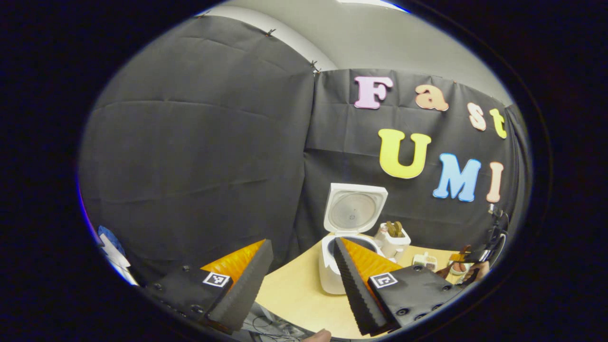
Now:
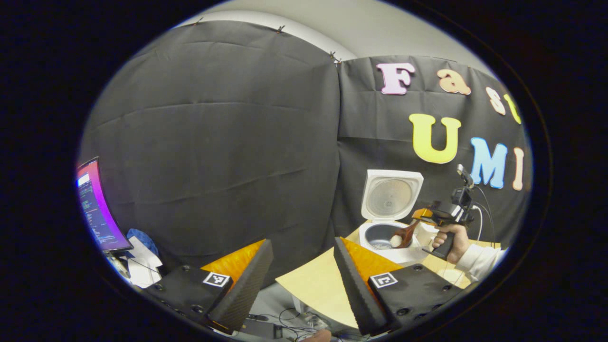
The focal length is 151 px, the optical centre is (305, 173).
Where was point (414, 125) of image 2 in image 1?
[383, 140]
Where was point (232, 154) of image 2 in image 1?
[195, 158]
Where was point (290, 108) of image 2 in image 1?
[260, 115]
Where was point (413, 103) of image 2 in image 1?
[385, 118]
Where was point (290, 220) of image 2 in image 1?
[251, 229]
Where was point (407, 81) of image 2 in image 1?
[382, 96]
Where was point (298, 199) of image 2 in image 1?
[259, 209]
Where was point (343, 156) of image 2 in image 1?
[308, 168]
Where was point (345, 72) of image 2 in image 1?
[321, 82]
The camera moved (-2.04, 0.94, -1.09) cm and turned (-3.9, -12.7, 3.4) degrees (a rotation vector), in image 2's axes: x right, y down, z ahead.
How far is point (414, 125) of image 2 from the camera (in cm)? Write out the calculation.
Same point in image 1: (383, 140)
Lens distortion: too large to triangulate
Estimated depth ≈ 74.6 cm
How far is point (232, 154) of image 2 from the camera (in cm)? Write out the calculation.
Same point in image 1: (195, 158)
Lens distortion: too large to triangulate
Estimated depth ≈ 60.8 cm
